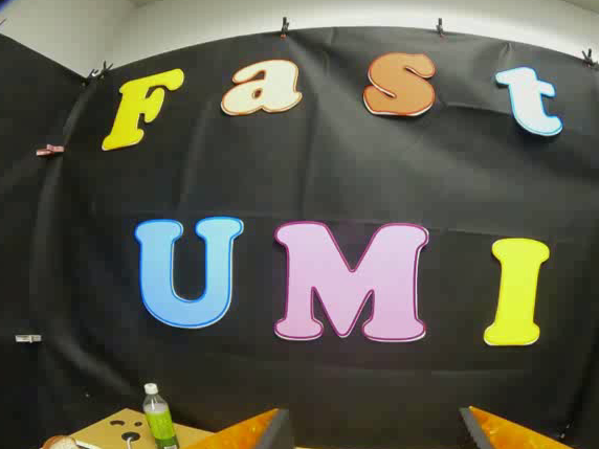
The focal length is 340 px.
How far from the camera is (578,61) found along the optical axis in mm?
748

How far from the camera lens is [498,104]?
774mm

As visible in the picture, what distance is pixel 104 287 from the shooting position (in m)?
0.922

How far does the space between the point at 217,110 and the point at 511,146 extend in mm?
809

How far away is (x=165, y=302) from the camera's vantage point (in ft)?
2.825

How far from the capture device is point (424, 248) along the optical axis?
74.6cm

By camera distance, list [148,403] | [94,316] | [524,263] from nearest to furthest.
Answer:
1. [148,403]
2. [524,263]
3. [94,316]

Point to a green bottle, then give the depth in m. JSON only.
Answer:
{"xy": [159, 419], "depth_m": 0.605}

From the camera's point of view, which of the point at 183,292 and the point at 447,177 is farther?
the point at 183,292

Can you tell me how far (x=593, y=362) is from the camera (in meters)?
0.605

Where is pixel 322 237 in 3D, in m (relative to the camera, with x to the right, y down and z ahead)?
(0.051, 0.033, 0.795)

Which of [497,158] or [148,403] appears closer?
[148,403]

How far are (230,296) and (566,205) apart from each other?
903 mm

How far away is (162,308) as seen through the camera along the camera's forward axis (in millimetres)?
861

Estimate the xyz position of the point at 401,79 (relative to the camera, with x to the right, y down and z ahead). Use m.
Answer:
(0.247, -0.467, 0.835)

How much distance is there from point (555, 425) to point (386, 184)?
902 millimetres

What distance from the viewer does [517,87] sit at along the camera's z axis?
0.769 meters

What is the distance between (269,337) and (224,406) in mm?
270
